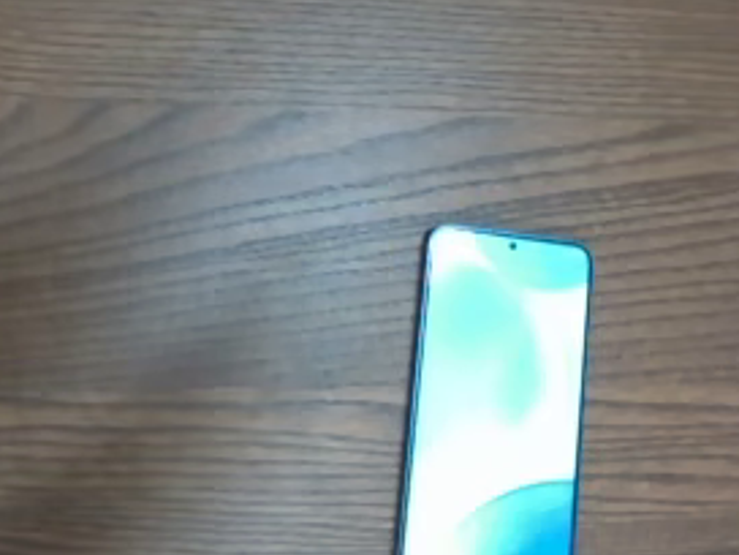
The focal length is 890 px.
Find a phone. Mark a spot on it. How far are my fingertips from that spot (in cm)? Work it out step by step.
Where the fingertips would meet: pixel (294, 467), depth ≈ 9.5 cm
Phone: pixel (503, 325), depth ≈ 38.0 cm
Forward = object depth - fingertip depth = 38.0 - 9.5 = 28.5 cm
Right of the fingertips ≈ 8.7 cm
Down from the fingertips ≈ 4.0 cm
Straight-line distance = √(forward² + right² + down²) = √(28.5² + 8.7² + 4.0²) = 30.1 cm
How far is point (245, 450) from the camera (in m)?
0.36
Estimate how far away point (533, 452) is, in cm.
37.4
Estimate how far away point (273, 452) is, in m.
0.36
